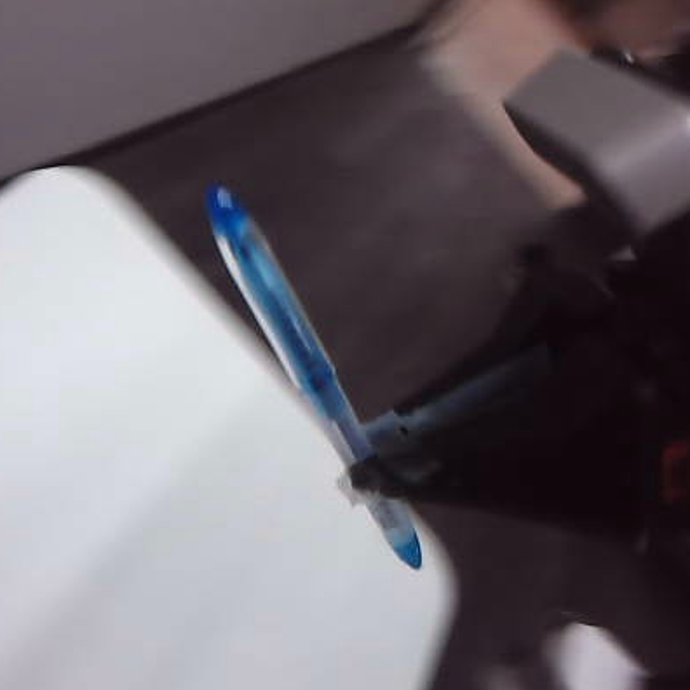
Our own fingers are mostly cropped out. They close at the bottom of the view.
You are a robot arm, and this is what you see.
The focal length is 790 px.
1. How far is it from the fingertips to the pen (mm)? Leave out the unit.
123
